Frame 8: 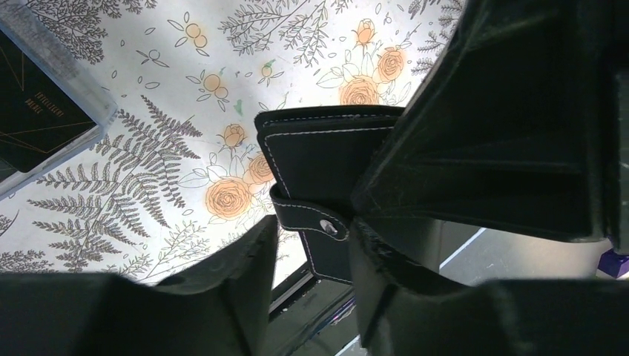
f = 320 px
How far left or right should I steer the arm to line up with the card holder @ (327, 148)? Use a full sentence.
The arm's lateral step to align the jaws with the card holder @ (327, 148) is 0.7 centimeters right.
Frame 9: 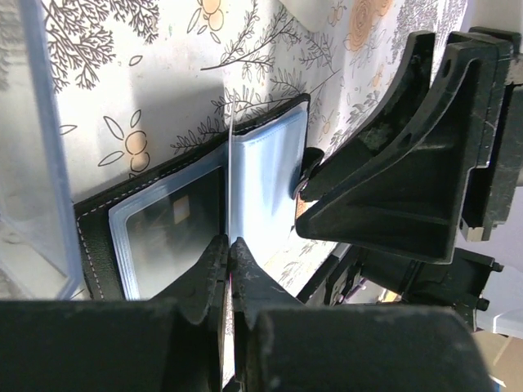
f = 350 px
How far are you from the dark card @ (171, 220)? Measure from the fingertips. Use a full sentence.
The distance separating the dark card @ (171, 220) from the fingertips is 2.6 centimeters.
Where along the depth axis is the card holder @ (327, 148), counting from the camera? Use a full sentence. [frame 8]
Relative to the camera, the card holder @ (327, 148) sits at a depth of 12.6 centimeters.
